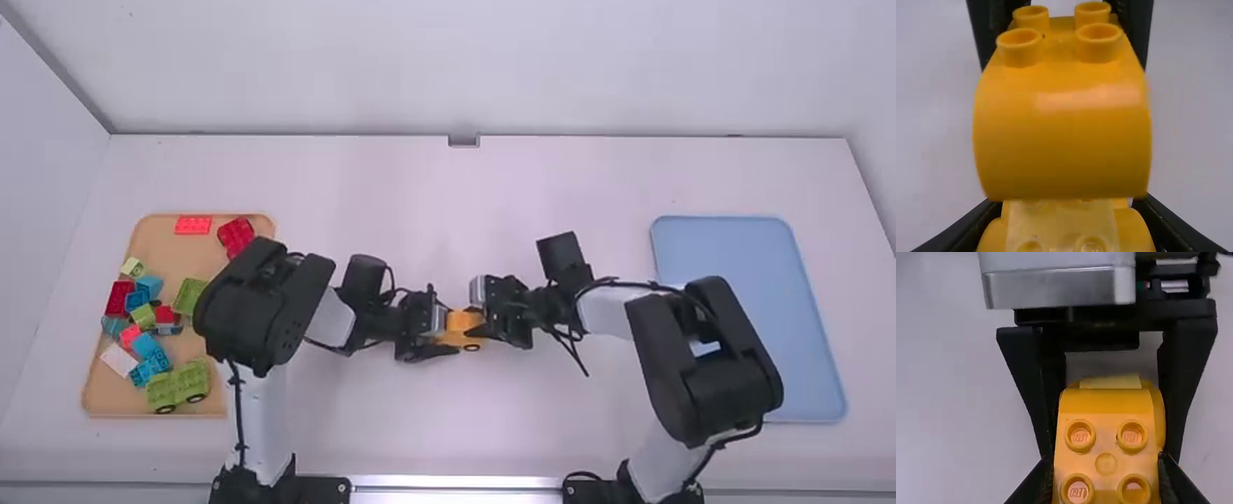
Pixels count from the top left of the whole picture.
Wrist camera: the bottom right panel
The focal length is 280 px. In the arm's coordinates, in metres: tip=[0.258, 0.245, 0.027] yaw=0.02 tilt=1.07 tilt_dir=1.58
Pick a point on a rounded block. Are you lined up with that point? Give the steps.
Rounded block: pixel (1107, 462)
Where the gripper would land, going straight down: (1105, 469)
Offset right in the image ≈ 0.001 m
Offset up in the image ≈ -0.001 m
Image right, in the arm's axes = (cos(yaw), sin(yaw)) = (cos(0.02), sin(0.02)) = (1.000, 0.020)
Image up, in the arm's axes = (-sin(yaw), cos(yaw)) = (-0.020, 1.000)
Move = offset right · image right + offset up · image up = 0.001 · (1.000, 0.020) + (-0.001) · (-0.020, 1.000) = (0.001, -0.001) m
Goal = tip + move = (0.258, 0.245) + (0.001, -0.001) = (0.259, 0.244) m
Length of the move = √(0.001² + (-0.001)²) = 0.001 m
Lined up (within 0.02 m)? 0.001 < 0.02, so yes
